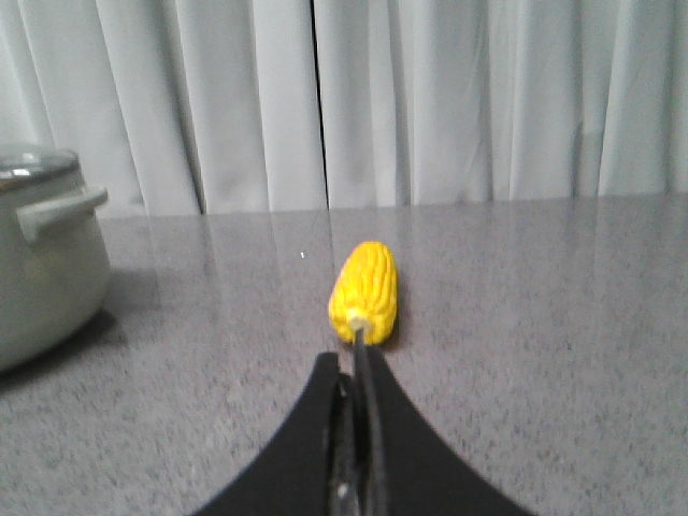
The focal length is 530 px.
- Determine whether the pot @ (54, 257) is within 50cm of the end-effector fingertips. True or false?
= True
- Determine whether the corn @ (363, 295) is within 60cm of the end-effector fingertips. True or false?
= True
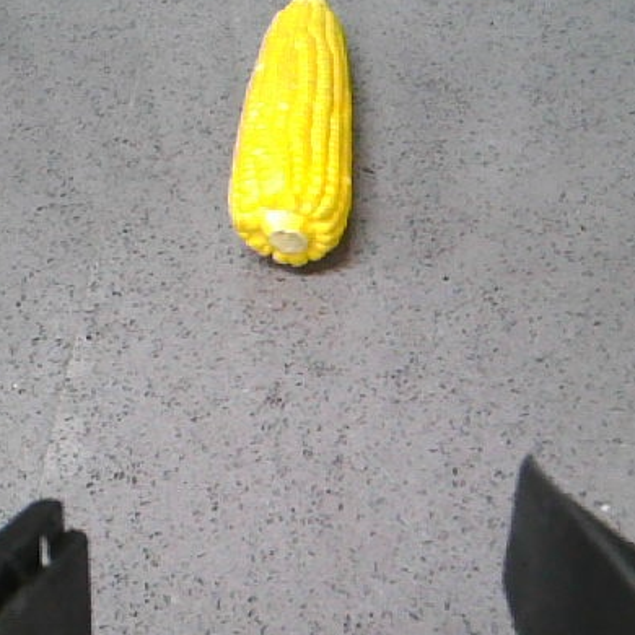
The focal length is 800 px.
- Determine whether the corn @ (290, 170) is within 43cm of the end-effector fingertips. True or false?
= True
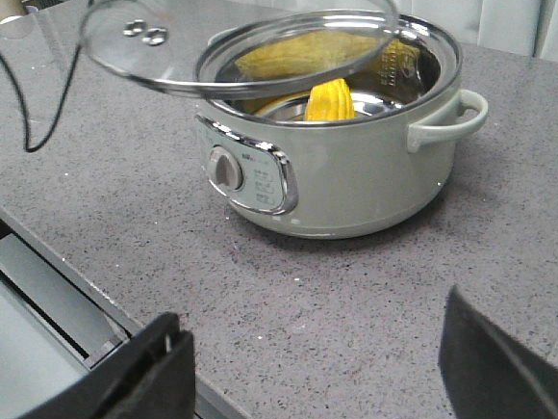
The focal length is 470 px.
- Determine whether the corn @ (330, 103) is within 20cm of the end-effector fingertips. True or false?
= False
